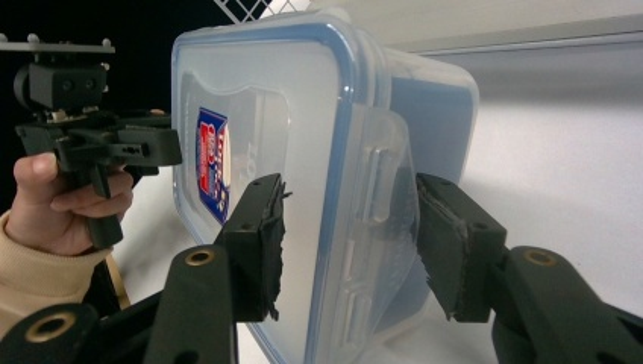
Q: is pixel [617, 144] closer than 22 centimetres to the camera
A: Yep
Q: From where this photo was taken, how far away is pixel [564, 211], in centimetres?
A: 14.1 centimetres
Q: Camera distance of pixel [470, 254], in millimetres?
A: 70 millimetres
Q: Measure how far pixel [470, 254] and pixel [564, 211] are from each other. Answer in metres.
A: 0.101 metres
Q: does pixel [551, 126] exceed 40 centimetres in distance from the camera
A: Nope
